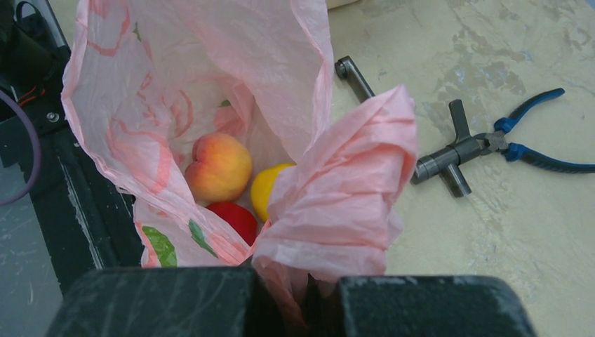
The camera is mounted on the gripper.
Question: Turn this picture upside down. Is the handle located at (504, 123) then on the right or left of the peach-coloured fruit located at (217, 175)?
[a] left [b] right
Answer: [a] left

Question: Starting at the handle in the picture, which direction, left or right, leads horizontally to the peach-coloured fruit located at (217, 175)?
[a] right [b] left
Answer: [b] left

